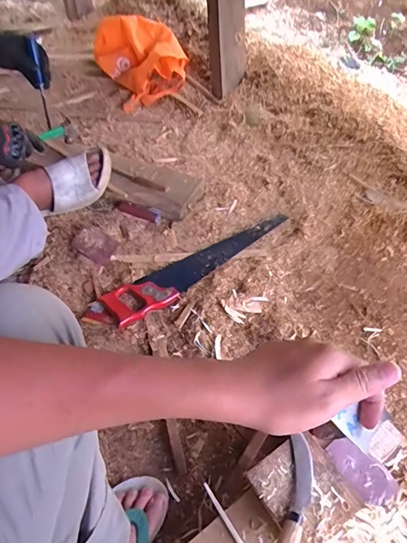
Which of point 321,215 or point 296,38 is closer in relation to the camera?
point 321,215

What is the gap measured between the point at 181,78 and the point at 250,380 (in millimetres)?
1199

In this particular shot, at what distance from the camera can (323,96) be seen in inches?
45.18

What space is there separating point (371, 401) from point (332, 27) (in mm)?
2565

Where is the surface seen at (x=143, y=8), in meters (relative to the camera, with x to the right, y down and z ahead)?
(-0.210, -0.914, 1.416)

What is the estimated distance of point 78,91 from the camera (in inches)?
53.19

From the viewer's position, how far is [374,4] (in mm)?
2306

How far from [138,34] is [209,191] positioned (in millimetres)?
614

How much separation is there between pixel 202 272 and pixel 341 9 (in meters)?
2.255

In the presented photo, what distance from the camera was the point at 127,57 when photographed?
1.272 m

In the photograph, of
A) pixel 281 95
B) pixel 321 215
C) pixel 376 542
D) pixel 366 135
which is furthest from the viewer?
pixel 281 95

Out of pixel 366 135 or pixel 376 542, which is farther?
pixel 366 135

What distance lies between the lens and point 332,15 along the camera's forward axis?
2.348 meters

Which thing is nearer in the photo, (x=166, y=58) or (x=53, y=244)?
(x=53, y=244)

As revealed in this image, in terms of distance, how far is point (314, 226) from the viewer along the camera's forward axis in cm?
93.1

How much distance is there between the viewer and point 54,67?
129.7 cm

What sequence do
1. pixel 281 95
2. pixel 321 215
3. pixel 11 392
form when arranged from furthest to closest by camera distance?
pixel 281 95 > pixel 321 215 > pixel 11 392

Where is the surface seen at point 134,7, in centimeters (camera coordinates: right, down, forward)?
(-24.1, -91.5, 141.2)

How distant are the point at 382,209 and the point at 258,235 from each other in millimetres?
291

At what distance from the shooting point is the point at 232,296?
81.2 centimetres

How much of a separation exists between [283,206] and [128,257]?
1.284 feet

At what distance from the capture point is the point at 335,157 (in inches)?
40.76

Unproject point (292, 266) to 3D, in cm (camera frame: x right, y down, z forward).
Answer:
(19.0, -1.0, 87.2)
